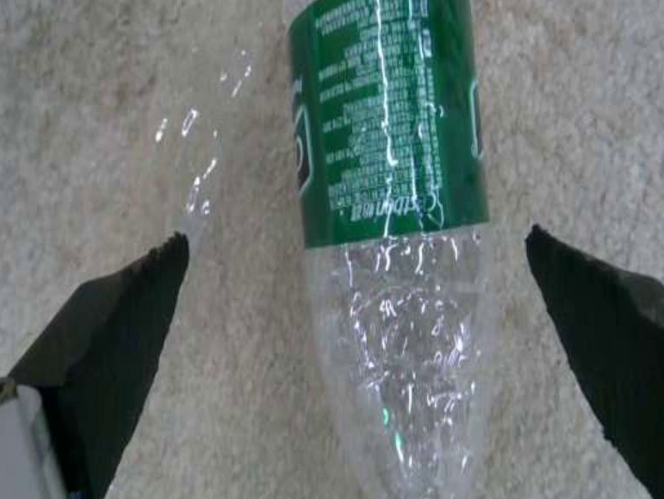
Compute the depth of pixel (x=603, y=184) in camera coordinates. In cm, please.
16.8
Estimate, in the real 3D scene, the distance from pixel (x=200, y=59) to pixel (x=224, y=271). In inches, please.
2.8
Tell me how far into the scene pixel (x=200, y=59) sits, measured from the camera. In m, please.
0.183
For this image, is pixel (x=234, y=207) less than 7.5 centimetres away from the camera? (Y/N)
N
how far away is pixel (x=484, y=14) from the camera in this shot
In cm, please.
17.8
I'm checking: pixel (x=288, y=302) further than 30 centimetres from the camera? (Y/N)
N
